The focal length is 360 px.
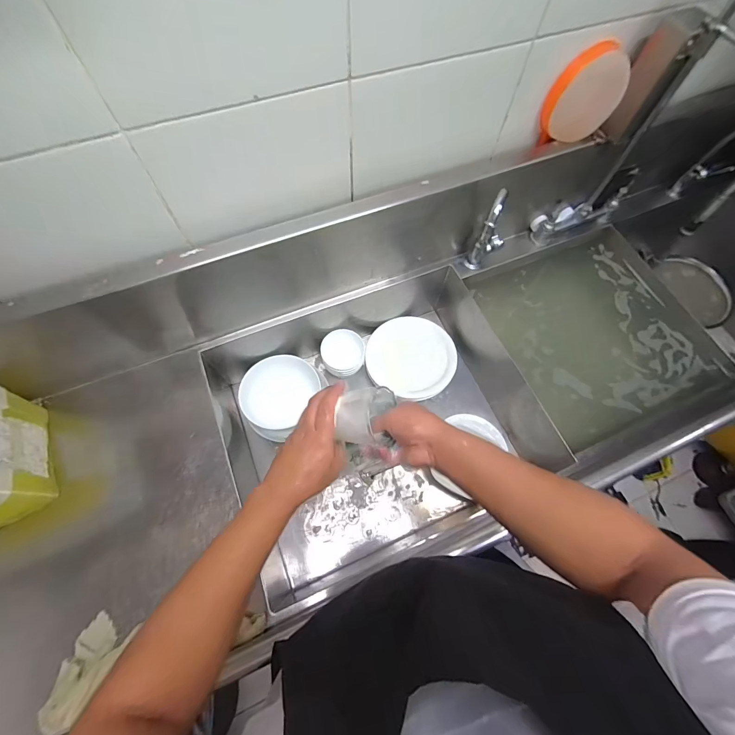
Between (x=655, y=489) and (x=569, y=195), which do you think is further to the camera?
(x=655, y=489)

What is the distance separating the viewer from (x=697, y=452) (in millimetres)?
1437

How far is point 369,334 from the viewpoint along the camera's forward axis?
3.164 ft

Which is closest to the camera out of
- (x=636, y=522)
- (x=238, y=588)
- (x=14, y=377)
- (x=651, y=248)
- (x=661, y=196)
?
(x=636, y=522)

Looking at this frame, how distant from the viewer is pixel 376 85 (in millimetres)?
627

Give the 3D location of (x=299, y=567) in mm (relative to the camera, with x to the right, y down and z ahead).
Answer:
(-144, 423, 757)

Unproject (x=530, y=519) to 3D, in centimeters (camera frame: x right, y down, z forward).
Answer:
(17.6, 16.4, 38.5)

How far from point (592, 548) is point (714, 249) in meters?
1.191

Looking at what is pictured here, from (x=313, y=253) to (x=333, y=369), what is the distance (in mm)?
350

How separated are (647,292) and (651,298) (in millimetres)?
18

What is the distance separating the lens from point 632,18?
580 millimetres

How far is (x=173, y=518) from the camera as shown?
0.613m

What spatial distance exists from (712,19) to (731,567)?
63.95 inches

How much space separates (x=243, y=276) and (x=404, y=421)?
1.791 ft

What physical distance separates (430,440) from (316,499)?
475 millimetres

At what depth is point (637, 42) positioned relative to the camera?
0.597 metres

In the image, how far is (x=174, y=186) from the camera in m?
0.521

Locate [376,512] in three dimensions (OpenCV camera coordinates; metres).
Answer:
(0.020, 0.330, 0.812)

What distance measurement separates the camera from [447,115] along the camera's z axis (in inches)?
26.14

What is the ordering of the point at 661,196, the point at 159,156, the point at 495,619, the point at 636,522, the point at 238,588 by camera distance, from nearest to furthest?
1. the point at 495,619
2. the point at 636,522
3. the point at 238,588
4. the point at 159,156
5. the point at 661,196

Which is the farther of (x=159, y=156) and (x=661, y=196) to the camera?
(x=661, y=196)

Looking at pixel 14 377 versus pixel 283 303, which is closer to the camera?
pixel 14 377

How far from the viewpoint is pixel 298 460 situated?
44.9cm
